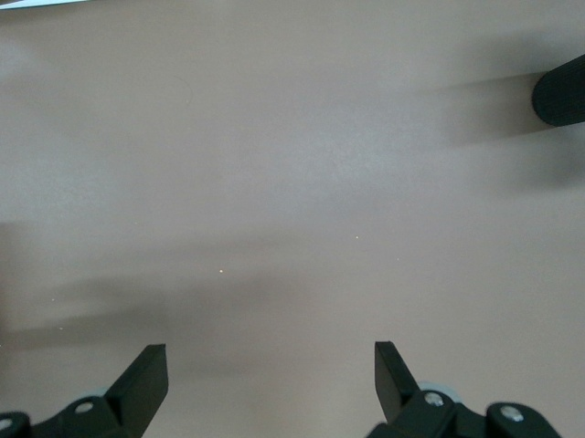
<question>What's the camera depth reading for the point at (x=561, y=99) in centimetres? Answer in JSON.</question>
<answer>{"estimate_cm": 52.5}</answer>
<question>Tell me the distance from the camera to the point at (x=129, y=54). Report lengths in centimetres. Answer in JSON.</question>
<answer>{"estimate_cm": 59.5}</answer>
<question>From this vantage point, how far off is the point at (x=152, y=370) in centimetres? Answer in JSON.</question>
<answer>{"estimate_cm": 13.9}</answer>
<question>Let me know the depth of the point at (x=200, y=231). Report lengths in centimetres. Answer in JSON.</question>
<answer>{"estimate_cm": 62.0}</answer>
